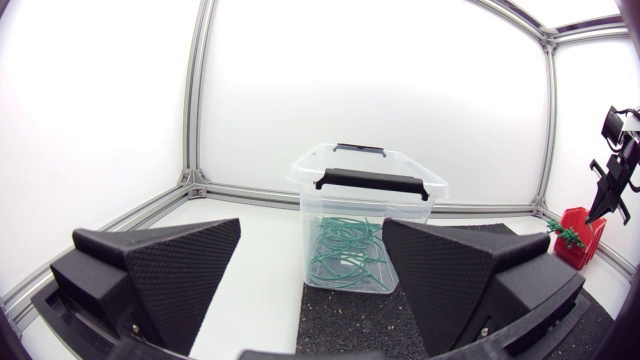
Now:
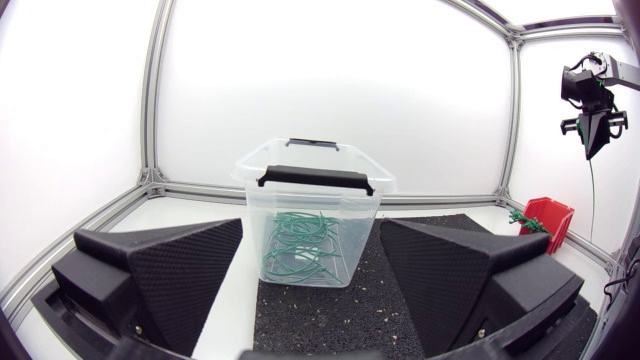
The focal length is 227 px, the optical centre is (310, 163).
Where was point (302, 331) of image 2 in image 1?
[346, 336]
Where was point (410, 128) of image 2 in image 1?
[453, 135]
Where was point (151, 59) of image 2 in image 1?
[193, 62]
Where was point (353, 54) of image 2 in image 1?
[397, 60]
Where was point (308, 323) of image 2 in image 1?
[352, 328]
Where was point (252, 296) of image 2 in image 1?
[296, 300]
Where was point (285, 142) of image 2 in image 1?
[333, 147]
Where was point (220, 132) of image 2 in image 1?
[265, 136]
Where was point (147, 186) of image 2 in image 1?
[188, 187]
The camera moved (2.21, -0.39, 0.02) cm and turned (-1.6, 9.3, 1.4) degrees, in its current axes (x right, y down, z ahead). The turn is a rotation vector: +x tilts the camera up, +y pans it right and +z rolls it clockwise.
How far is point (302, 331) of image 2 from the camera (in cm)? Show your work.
Same point in image 1: (346, 336)
Lens distortion: too large to triangulate
Depth by eye ~ 21.3 cm
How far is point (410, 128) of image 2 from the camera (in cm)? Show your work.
Same point in image 1: (453, 135)
Lens distortion: too large to triangulate
Depth by eye ~ 64.9 cm
